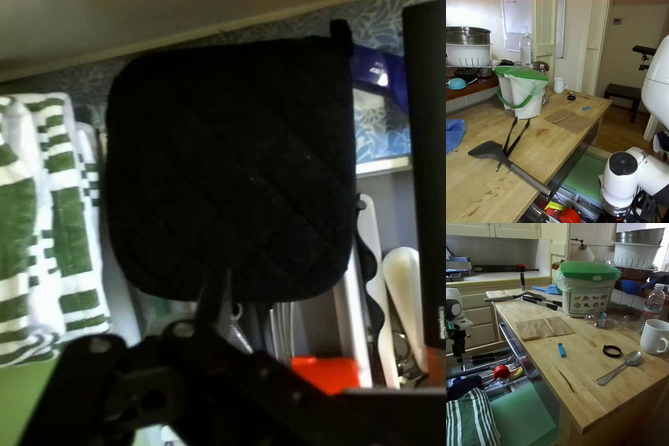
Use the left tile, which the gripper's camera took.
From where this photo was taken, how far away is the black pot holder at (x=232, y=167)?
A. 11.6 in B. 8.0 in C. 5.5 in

A.

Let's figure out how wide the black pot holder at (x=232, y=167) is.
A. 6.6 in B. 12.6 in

A.

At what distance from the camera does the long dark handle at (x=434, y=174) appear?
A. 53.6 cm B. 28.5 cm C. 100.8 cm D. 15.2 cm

B.

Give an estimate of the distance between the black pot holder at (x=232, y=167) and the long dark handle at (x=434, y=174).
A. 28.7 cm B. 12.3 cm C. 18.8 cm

B.

